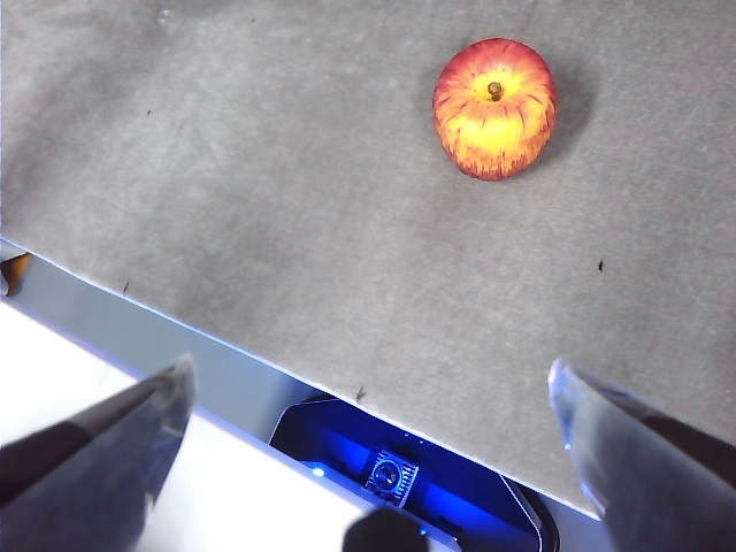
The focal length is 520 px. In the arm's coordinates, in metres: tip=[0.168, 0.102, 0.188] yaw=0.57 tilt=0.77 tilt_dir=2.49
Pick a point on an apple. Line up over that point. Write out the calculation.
Apple: at (493, 110)
Going straight down, the gripper lands at: (475, 420)
Error right in the picture ≈ 0.028 m
Error up in the picture ≈ 0.154 m
Picture right, in the arm's axes = (cos(yaw), sin(yaw)) = (cos(0.57), sin(0.57)) = (0.842, 0.540)
Picture up, in the arm's axes = (-sin(yaw), cos(yaw)) = (-0.540, 0.842)
Move = error right × picture right + error up × picture up = 0.028 × (0.842, 0.540) + 0.154 × (-0.540, 0.842) = (-0.060, 0.145) m
Goal = tip + move = (0.168, 0.102) + (-0.060, 0.145) = (0.108, 0.247) m
Distance to move = √((-0.060)² + 0.145²) = 0.157 m
Lined up before moving (within 0.02 m)? 0.157 ≥ 0.02, so no
